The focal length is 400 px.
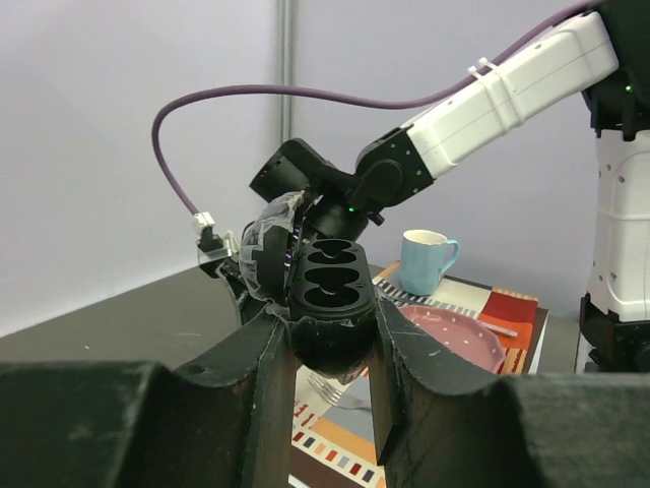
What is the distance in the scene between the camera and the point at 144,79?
69.6cm

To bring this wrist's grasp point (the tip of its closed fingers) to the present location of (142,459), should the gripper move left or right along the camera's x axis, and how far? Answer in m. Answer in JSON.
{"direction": "left", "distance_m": 0.018}

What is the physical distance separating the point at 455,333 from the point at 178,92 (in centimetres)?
66.6

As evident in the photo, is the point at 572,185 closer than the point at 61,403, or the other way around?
the point at 61,403

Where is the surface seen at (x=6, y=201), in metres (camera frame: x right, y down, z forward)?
(-0.472, -0.062, 0.571)

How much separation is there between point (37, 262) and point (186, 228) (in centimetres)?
28.2

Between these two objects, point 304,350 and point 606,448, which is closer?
point 606,448

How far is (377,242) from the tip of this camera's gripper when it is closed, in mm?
816

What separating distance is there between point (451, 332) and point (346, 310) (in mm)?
559

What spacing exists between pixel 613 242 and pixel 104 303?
0.743 m

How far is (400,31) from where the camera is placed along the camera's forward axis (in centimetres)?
80.6

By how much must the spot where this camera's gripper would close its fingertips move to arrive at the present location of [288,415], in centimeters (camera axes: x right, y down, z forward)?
(-1.2, 2.8, -4.1)

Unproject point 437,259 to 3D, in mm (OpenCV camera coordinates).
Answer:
(196, 28, 727)

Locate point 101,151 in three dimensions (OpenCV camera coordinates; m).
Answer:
(-0.387, -0.156, 0.664)

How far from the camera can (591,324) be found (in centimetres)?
44.9

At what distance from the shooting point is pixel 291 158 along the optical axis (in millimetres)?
373

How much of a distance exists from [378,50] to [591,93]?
556 mm

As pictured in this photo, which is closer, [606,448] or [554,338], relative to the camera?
[606,448]

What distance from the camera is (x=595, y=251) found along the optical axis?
1.393 ft

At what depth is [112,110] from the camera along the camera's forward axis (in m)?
0.664

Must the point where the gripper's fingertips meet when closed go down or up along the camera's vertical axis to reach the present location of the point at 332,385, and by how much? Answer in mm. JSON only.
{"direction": "down", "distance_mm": 160}

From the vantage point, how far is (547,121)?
2.305ft

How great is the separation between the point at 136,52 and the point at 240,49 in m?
0.244

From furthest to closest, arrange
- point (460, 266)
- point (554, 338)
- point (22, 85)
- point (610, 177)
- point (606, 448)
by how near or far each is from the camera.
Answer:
1. point (460, 266)
2. point (554, 338)
3. point (22, 85)
4. point (610, 177)
5. point (606, 448)

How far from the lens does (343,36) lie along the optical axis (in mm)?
876

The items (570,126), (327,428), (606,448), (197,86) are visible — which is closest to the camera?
(606,448)

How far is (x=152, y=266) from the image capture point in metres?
0.797
